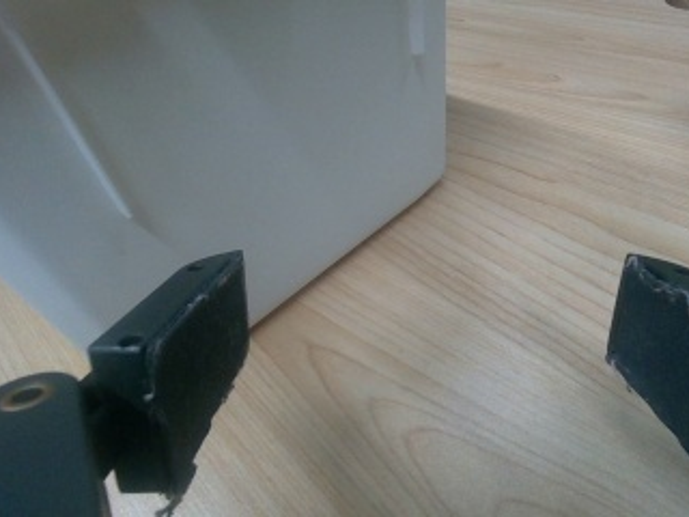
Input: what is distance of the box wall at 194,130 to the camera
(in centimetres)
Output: 12.0
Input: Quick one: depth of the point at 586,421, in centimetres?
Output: 12.6
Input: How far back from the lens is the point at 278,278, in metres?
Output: 0.166
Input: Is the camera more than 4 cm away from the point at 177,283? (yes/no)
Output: Yes.
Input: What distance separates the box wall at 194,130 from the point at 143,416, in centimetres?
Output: 7.6
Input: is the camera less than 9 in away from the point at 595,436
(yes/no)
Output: Yes.
